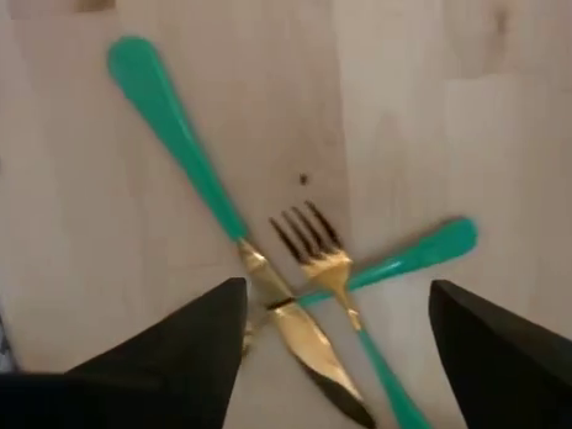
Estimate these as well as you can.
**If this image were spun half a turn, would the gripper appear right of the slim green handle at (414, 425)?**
Yes

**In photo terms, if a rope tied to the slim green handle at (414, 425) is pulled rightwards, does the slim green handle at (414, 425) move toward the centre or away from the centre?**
Away from the centre

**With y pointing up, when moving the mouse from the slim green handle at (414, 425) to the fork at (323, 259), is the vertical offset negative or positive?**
Positive

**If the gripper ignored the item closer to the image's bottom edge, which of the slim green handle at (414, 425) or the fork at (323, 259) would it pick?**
The fork

